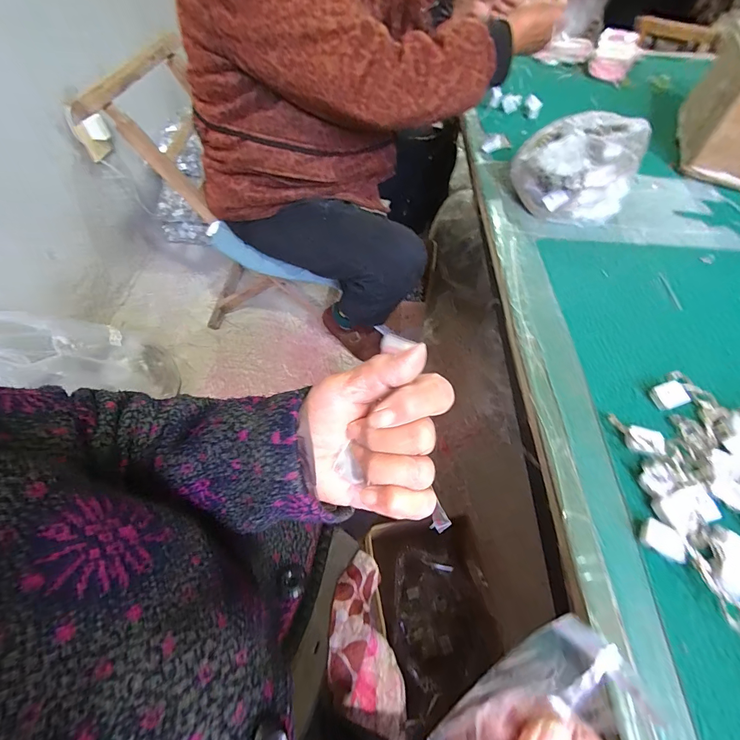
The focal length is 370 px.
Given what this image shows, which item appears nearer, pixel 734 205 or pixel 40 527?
pixel 40 527

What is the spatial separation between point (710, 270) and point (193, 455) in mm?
642

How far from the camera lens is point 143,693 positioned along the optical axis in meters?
0.151

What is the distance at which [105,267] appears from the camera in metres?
1.087

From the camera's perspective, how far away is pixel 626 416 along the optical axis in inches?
14.18

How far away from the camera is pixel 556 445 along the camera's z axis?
0.338 metres

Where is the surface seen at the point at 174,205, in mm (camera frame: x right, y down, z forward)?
(-657, -553, 1226)

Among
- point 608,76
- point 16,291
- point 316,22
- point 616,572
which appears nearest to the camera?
point 616,572

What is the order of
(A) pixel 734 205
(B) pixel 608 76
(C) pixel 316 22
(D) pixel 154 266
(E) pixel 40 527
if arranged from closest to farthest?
(E) pixel 40 527, (C) pixel 316 22, (A) pixel 734 205, (B) pixel 608 76, (D) pixel 154 266

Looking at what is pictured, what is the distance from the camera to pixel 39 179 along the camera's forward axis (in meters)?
0.897

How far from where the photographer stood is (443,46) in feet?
1.656

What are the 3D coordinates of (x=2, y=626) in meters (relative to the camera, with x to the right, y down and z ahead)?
(-0.131, 0.092, 0.130)

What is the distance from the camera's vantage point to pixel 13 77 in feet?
2.577

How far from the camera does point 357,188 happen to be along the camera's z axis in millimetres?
795

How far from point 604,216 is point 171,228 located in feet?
4.330

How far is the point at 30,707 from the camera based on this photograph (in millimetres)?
126

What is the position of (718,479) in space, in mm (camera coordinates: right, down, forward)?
(298, 94, 312)

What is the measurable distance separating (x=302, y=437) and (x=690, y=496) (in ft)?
1.049

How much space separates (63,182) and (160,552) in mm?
1188

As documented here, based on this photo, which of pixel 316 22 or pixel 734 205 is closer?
pixel 316 22

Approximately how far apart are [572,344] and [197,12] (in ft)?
2.226

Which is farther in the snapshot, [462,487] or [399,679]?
[462,487]

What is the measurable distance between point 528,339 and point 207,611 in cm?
37.7
